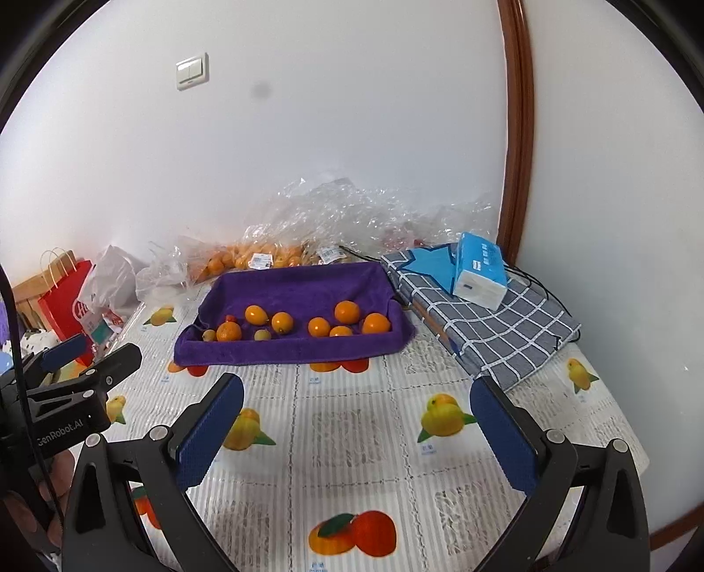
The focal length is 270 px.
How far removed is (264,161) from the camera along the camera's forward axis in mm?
554

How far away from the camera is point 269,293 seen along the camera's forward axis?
1.673ft

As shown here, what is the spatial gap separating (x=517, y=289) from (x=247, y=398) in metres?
0.490

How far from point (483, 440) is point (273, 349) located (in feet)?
0.968

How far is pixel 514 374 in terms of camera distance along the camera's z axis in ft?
0.996

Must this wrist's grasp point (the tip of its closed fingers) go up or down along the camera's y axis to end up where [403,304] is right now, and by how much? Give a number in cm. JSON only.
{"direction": "up", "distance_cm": 2.8}

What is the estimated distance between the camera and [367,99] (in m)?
0.493

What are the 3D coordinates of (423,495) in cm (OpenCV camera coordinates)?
(6.6, 19.7, 21.3)

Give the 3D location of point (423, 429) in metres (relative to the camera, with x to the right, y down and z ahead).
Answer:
(0.076, 0.150, 0.280)

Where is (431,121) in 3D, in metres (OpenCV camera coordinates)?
(0.178, -0.424, 0.528)

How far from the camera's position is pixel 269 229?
611mm

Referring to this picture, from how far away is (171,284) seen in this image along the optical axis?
52.7cm

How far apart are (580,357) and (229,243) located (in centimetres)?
81.3

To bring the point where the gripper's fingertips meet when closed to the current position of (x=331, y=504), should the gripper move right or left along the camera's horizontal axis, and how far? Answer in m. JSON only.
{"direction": "left", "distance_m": 0.027}

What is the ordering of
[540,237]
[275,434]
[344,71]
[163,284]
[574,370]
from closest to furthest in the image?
[275,434] < [574,370] < [344,71] < [163,284] < [540,237]

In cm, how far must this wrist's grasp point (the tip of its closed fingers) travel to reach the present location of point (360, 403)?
20.9

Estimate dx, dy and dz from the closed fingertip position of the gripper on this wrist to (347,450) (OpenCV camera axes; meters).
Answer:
(-0.012, 0.128, 0.134)

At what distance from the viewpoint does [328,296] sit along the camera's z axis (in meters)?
0.491

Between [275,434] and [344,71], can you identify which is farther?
[344,71]

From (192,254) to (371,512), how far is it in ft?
1.805

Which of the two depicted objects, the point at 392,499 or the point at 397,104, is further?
the point at 397,104

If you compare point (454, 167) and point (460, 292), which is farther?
point (454, 167)

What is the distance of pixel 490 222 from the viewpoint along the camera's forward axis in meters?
0.666

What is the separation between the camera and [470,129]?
1.762 ft

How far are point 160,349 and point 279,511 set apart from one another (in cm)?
35.4

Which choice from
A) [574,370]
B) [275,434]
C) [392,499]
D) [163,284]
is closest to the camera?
[392,499]

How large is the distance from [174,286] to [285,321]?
358 mm
